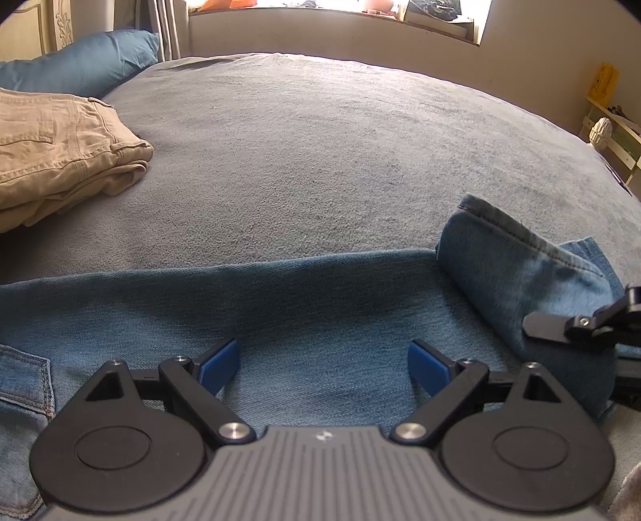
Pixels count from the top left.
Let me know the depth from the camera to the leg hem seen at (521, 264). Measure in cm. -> 16.1 cm.
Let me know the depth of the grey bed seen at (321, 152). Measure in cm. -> 29.3 cm.
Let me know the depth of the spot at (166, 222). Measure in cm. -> 21.6 cm.
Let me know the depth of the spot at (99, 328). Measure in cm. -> 14.6 cm.
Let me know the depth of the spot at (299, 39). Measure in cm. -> 110.1 cm.
